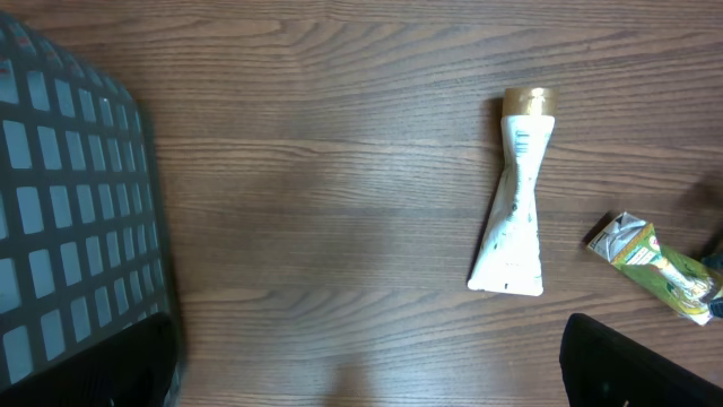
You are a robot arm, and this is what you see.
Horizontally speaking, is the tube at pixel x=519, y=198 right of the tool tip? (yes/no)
yes
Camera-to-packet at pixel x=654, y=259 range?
34.9 centimetres
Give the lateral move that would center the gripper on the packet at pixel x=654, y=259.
right: 28.1 centimetres
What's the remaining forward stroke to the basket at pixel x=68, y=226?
13.2 centimetres
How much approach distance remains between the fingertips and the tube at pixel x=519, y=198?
25.1 centimetres
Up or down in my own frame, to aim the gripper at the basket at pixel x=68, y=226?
down
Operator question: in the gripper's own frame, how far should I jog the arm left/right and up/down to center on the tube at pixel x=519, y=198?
right: 15.1 centimetres / down: 7.9 centimetres
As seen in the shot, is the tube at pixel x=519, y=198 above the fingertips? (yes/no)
yes
